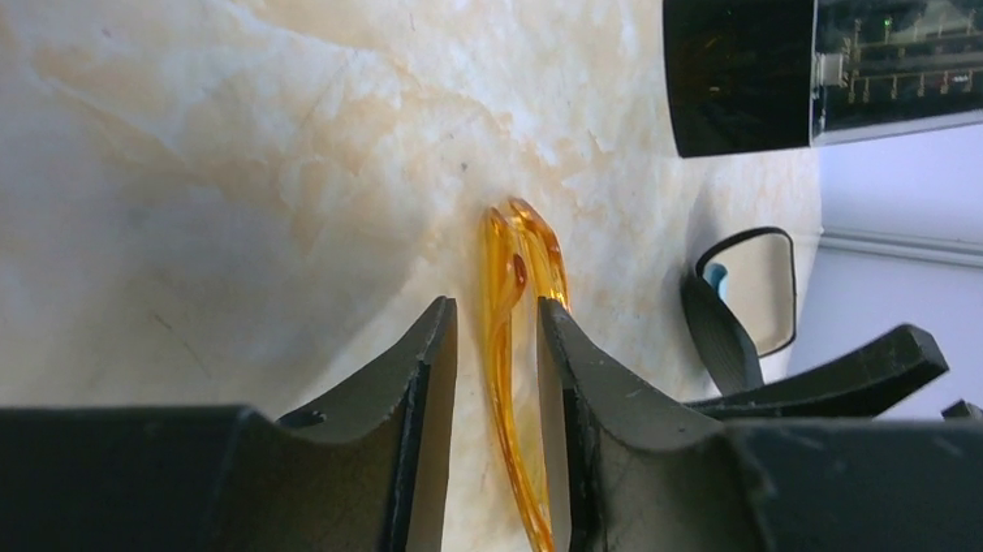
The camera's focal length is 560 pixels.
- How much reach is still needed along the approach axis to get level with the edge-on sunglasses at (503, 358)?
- About 13 millimeters.
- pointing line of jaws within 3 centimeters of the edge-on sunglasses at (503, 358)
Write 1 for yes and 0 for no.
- 0
